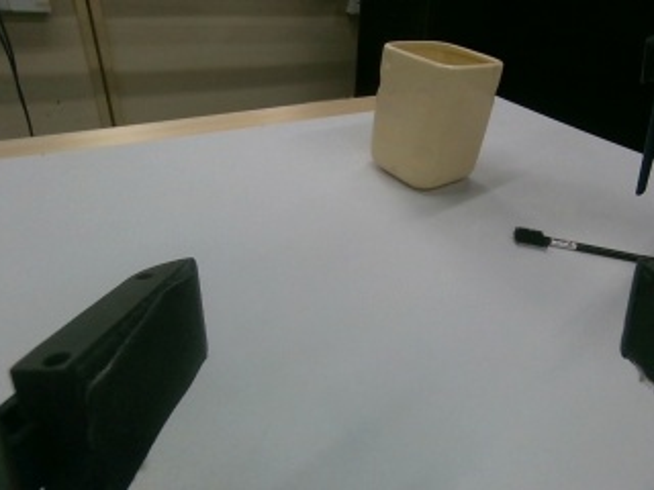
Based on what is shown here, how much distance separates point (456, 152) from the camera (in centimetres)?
37.6

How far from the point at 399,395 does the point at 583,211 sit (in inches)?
11.25

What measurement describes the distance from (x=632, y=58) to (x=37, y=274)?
3.681 feet

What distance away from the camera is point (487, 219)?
36.1cm

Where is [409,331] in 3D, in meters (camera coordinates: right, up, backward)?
(0.048, -0.050, -0.251)

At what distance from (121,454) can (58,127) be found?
155.2cm

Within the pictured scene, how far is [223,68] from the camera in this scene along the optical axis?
1.584 metres

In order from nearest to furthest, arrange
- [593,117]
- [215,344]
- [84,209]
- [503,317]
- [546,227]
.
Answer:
[215,344] < [503,317] < [84,209] < [546,227] < [593,117]

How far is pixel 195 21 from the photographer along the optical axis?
145.0 cm

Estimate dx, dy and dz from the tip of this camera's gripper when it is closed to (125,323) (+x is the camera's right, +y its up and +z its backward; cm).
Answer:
(-5.0, -0.4, 4.4)

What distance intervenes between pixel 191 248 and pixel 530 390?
22.3cm

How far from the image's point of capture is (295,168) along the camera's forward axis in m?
0.410

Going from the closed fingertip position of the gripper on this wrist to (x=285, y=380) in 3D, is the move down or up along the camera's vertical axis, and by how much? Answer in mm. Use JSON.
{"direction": "down", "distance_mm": 59}

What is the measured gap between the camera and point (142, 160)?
1.308 ft

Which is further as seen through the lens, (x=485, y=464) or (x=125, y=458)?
(x=485, y=464)

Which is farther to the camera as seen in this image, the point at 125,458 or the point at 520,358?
the point at 520,358

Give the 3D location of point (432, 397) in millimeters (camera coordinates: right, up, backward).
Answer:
(52, -75, -215)

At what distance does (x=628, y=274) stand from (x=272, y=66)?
159.9 centimetres

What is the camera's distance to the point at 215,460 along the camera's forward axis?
0.606 ft

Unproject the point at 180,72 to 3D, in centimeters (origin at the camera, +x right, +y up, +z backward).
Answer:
(-47.6, 56.9, -150.6)

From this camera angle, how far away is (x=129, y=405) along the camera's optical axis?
0.068 m

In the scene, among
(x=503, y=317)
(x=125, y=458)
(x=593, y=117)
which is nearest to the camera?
(x=125, y=458)

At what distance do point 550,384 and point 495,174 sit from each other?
26.3cm

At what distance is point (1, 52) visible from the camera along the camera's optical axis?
120.0 centimetres

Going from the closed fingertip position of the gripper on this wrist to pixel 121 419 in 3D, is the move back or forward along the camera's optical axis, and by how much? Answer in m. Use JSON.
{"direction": "back", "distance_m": 0.046}

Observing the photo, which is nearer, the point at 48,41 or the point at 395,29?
the point at 48,41

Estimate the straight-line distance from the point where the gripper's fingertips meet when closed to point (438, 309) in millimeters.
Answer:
165
